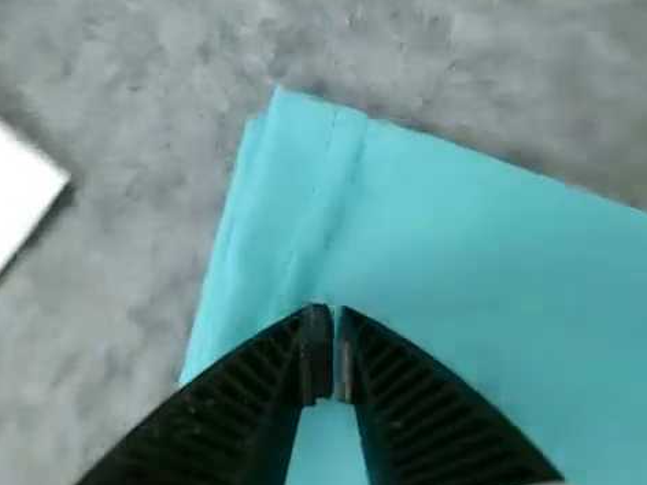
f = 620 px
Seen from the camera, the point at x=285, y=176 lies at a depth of 14 centimetres.
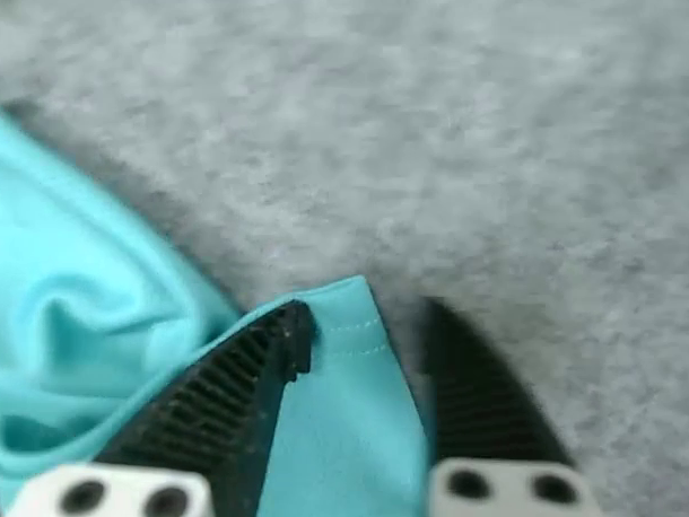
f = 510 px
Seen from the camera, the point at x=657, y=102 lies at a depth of 10 centimetres.
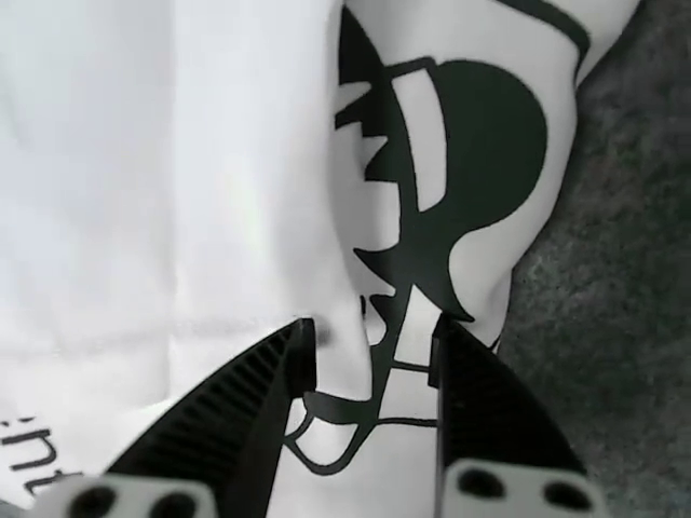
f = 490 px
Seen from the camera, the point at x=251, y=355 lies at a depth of 11 centimetres.
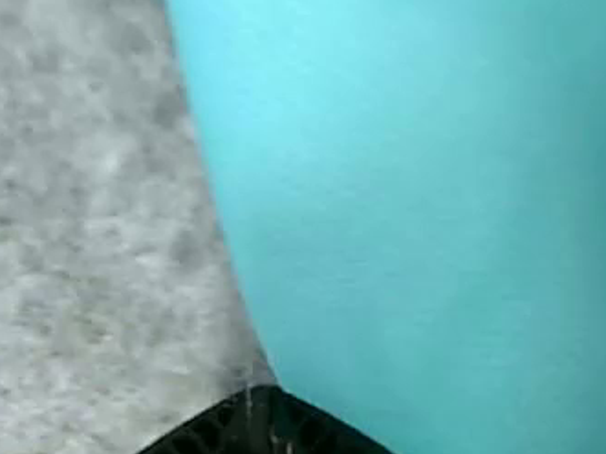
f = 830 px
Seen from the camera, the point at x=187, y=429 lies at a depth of 11 centimetres.
